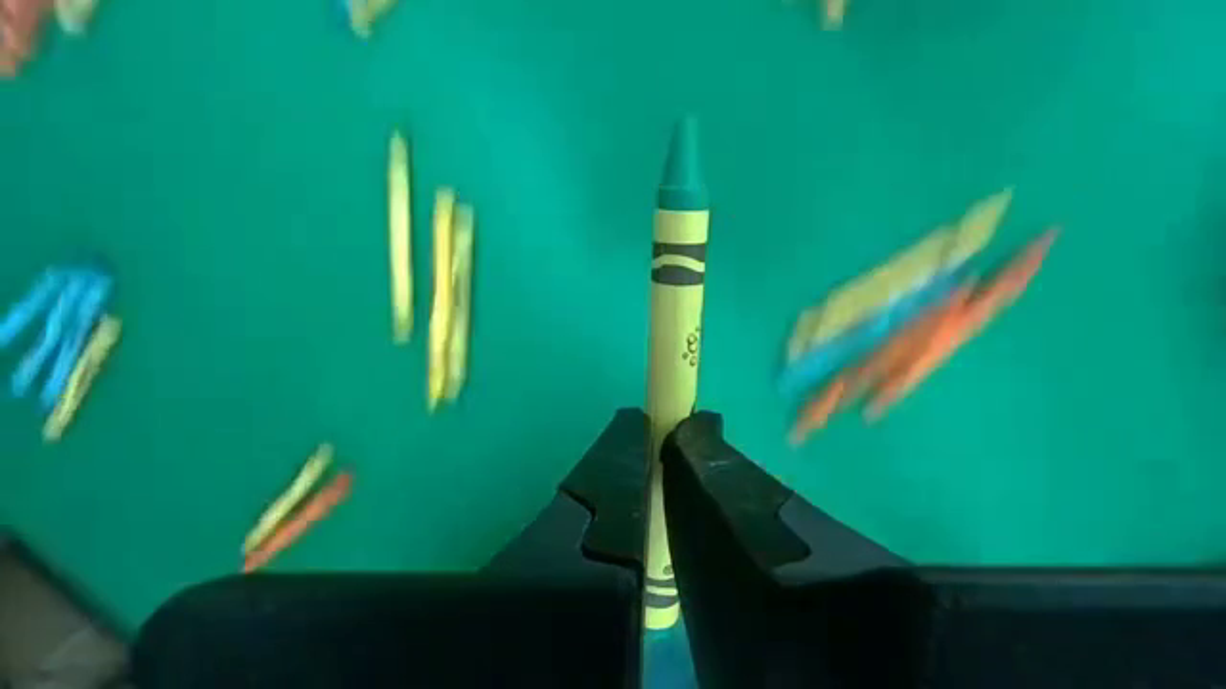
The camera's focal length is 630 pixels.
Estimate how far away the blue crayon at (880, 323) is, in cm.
25.5
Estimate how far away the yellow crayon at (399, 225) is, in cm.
28.0
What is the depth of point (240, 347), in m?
0.30
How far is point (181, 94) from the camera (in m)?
0.27
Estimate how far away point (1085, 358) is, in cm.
26.0
